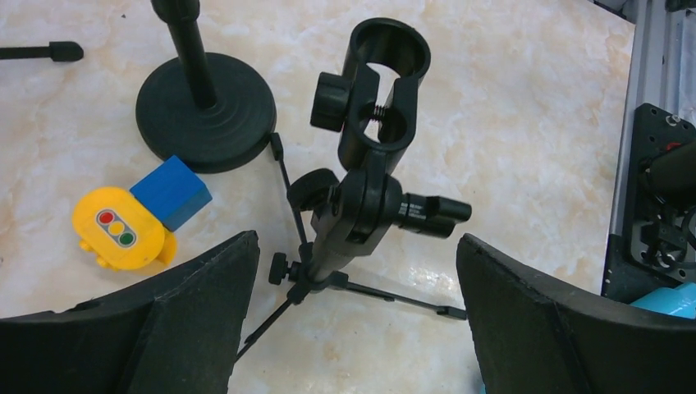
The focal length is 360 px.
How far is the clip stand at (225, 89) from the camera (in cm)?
28.6
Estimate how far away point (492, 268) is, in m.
0.109
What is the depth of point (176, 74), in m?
0.288
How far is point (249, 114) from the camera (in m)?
0.290
